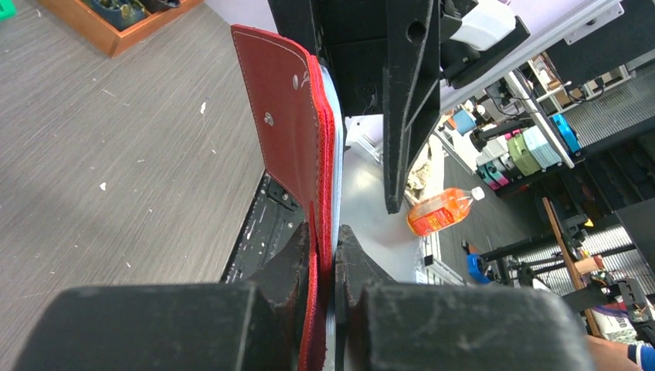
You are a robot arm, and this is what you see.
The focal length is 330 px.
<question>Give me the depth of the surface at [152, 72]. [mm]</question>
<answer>554 mm</answer>
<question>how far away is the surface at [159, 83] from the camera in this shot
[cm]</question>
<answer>55.5 cm</answer>
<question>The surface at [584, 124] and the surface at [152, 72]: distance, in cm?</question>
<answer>538.1 cm</answer>
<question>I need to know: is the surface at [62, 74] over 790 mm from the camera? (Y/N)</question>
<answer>N</answer>
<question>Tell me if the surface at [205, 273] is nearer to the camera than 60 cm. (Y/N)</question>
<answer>Y</answer>
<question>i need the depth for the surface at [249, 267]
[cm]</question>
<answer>51.5 cm</answer>
